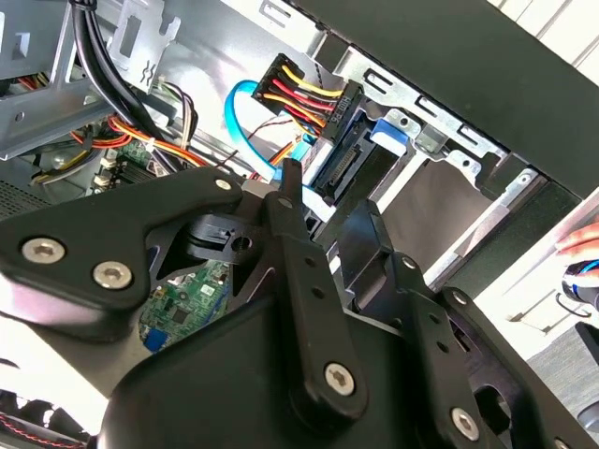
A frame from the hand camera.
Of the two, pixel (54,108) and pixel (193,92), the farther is pixel (193,92).
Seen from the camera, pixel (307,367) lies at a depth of 6.3 cm.
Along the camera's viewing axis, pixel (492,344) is 10.1 cm out.
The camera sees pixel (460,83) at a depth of 14.0 cm.
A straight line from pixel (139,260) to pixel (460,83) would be 12.9 cm long.
